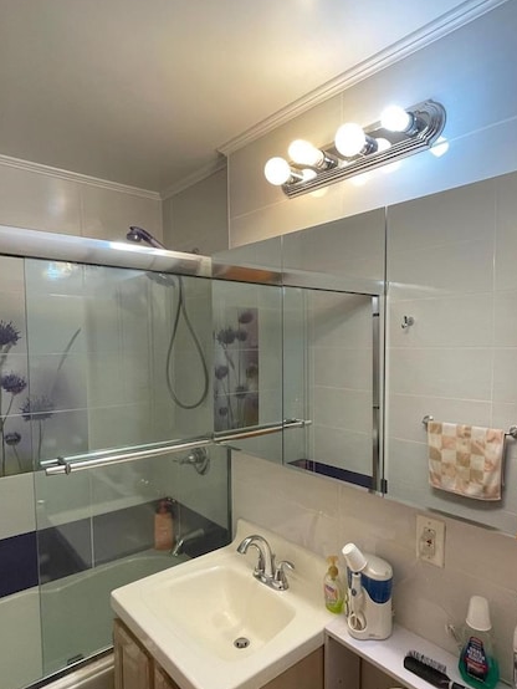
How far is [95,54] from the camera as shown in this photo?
4.00ft

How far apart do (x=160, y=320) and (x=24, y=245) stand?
2.73 ft

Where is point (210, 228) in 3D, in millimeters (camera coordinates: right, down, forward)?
(-200, -499, 1899)

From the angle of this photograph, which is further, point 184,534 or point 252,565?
point 184,534

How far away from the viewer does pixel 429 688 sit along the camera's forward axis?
0.91 metres

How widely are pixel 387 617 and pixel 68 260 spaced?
1.32 metres

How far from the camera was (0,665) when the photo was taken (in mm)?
1739

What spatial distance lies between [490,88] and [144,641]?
1704 millimetres

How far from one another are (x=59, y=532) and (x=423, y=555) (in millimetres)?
1429

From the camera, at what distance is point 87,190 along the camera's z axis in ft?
6.88

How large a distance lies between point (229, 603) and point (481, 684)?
34.6 inches

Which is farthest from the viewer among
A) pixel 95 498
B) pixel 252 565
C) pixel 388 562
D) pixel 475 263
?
pixel 95 498

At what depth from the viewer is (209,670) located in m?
1.01

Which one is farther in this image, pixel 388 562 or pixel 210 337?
pixel 210 337

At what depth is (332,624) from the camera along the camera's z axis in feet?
3.80

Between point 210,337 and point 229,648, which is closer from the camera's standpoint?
point 229,648

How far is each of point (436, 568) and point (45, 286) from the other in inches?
64.9

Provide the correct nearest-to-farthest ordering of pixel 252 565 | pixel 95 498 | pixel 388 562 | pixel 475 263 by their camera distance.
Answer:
pixel 475 263 → pixel 388 562 → pixel 252 565 → pixel 95 498

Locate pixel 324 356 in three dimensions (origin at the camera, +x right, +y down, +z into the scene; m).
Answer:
(0.22, 0.05, 1.36)

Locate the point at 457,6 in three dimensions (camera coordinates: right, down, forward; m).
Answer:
(0.47, -0.78, 1.00)

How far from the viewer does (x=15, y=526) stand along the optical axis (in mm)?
1892

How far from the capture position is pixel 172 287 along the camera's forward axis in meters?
1.89

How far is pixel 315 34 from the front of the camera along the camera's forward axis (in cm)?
111
